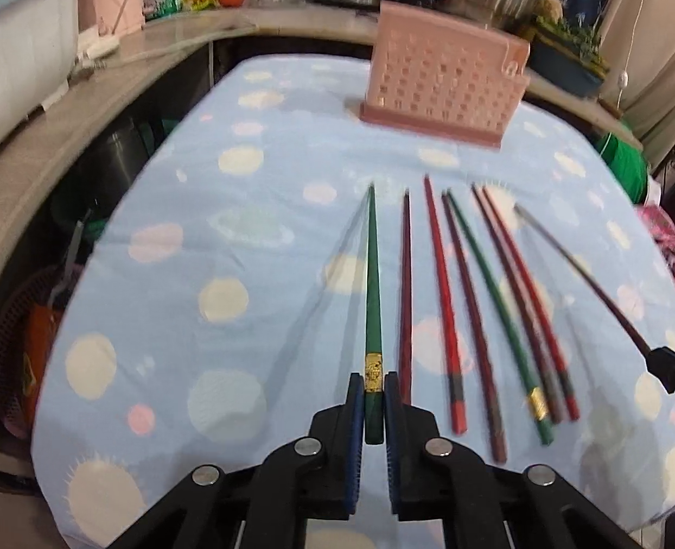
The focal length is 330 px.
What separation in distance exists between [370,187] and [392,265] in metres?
0.09

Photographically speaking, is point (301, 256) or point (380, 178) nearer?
point (301, 256)

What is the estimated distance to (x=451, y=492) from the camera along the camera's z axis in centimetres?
5.5

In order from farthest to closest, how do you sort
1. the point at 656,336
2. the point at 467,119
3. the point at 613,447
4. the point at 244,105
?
the point at 244,105, the point at 467,119, the point at 656,336, the point at 613,447

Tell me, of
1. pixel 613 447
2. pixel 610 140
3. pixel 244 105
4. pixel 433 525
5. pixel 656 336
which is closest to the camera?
pixel 433 525

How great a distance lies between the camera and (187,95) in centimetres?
58.3

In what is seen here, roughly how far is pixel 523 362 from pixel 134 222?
324 millimetres

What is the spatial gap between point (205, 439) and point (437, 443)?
144 millimetres

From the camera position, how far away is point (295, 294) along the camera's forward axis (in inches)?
8.70

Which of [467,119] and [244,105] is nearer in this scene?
[467,119]

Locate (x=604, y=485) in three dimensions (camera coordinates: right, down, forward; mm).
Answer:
(191, 153, 146)

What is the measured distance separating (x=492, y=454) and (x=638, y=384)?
18.0cm

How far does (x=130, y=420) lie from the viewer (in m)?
0.16

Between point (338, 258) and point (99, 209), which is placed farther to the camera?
point (99, 209)

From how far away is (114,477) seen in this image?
136 mm

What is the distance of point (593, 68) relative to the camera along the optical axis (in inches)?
20.56

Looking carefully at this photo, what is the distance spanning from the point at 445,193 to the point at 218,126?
0.26 metres

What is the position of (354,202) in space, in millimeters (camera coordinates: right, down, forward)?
(13, -61, 278)

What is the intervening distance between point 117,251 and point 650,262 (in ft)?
1.96

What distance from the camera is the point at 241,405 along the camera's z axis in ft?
0.57

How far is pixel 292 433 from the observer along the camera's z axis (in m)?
0.17

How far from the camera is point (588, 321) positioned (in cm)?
23.1

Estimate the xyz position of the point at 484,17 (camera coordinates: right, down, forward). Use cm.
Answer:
(34.7, -67.1, 60.5)
